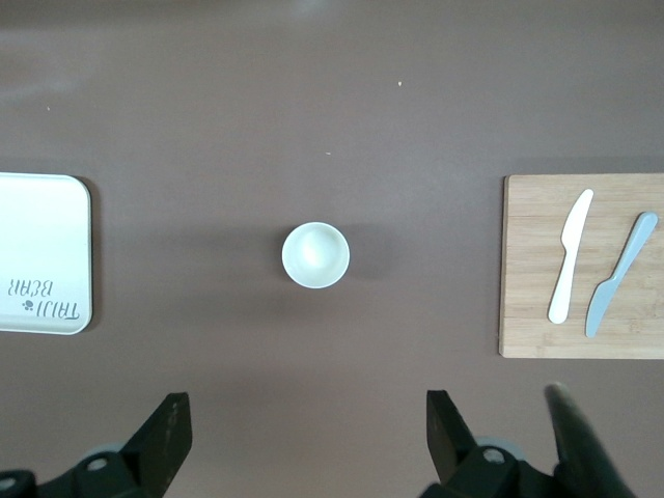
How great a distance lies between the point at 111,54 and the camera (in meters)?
0.522

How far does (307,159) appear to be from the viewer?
526 mm

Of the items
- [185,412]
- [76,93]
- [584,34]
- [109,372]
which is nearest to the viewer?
[185,412]

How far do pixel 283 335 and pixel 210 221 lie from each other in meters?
0.184

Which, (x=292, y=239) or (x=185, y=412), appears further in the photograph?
(x=292, y=239)

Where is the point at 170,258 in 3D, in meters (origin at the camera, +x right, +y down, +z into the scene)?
(-0.224, 0.011, 0.548)

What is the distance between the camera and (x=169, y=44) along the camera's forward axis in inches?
20.38

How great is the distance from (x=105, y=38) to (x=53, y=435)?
0.563 metres

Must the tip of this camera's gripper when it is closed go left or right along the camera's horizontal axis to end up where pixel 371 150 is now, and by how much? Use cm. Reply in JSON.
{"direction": "right", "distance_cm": 5.9}

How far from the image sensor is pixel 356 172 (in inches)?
20.66

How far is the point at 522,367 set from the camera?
539 millimetres

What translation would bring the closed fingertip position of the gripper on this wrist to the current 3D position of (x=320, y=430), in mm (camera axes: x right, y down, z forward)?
(-10, 192, 398)

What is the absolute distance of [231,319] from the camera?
552mm

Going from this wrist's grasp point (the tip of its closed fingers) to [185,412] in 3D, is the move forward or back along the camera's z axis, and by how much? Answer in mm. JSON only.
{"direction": "back", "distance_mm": 20}

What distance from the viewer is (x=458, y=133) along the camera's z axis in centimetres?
51.3

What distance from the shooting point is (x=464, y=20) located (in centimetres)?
49.8

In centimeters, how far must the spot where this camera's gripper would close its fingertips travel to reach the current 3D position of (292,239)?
35.3

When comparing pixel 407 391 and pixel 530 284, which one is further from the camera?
pixel 407 391

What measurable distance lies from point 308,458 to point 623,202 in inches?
21.17

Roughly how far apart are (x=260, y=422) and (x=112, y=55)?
53.6 centimetres

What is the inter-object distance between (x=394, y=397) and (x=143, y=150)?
18.80 inches

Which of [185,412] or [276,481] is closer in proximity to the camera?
[185,412]

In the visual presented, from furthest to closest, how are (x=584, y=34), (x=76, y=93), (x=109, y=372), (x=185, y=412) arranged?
(x=109, y=372) → (x=76, y=93) → (x=584, y=34) → (x=185, y=412)

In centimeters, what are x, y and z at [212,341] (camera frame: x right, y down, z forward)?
(-17.0, 12.7, 55.7)

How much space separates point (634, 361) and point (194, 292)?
23.61 inches

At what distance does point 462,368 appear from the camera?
543 millimetres

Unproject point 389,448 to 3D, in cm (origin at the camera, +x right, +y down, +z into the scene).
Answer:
(7.7, 27.8, 56.0)
